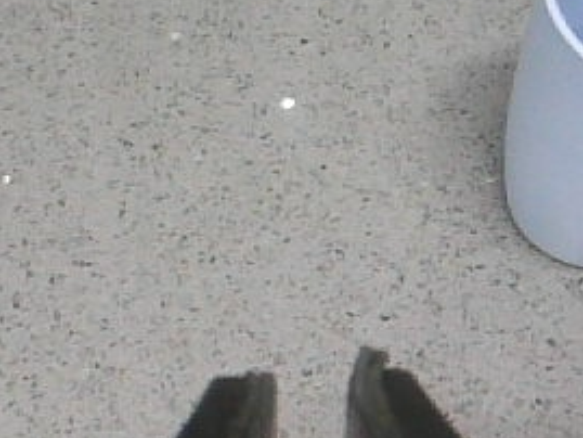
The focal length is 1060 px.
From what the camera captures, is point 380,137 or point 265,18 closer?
point 380,137

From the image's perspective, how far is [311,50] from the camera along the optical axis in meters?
0.398

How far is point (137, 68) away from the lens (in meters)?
0.391

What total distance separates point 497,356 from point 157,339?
10.7 centimetres

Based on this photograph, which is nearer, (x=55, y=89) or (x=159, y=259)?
(x=159, y=259)

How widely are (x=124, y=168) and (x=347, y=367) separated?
0.105 m

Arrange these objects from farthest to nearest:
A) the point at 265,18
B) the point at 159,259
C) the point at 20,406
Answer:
the point at 265,18, the point at 159,259, the point at 20,406

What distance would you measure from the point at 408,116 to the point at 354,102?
0.020m

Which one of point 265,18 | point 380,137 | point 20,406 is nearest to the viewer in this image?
point 20,406

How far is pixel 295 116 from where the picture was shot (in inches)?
15.05

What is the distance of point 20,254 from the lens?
34.8 cm

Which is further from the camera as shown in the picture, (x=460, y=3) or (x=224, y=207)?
(x=460, y=3)

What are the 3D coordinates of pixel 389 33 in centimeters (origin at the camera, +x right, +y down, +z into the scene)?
(3.7, -7.1, 40.4)

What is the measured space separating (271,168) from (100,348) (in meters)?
0.086

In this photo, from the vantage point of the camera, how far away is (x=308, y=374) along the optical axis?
1.083 ft

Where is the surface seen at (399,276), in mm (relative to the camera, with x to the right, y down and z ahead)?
(36, 19, 349)

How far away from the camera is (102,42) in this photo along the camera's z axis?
1.300 feet

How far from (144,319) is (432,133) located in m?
0.123

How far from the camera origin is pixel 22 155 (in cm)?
36.9

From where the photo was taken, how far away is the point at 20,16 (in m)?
0.402

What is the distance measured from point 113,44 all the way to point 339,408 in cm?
16.4

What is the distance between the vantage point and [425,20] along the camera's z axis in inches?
16.07

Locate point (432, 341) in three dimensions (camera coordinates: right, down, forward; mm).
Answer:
(45, 39, 337)
